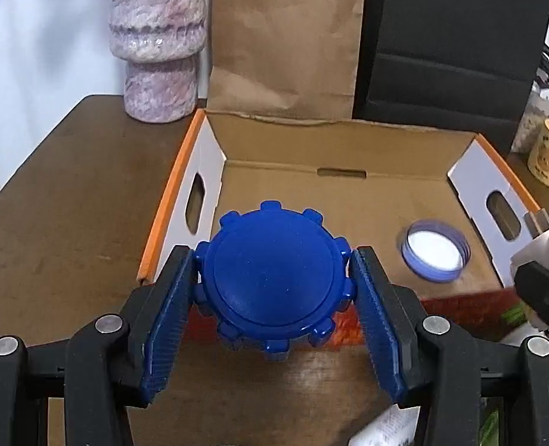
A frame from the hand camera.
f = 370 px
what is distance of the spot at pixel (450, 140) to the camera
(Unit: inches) Roughly 15.3 in.
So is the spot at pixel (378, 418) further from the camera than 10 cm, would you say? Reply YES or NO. YES.
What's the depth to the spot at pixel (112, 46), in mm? Roughly 392 mm.
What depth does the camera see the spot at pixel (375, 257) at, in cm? Roughly 11.2 cm.
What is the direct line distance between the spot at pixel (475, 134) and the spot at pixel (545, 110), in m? Roughly 0.202 m.
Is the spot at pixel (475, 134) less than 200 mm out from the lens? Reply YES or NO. NO.
